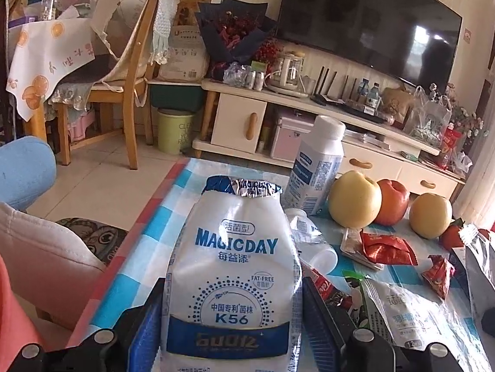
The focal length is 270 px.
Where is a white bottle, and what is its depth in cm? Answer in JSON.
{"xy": [316, 164], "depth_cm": 31.8}
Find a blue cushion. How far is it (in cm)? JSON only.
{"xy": [17, 172], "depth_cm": 37.7}
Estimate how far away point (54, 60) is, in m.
0.795
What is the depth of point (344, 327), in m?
0.080
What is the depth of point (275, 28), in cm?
122.3
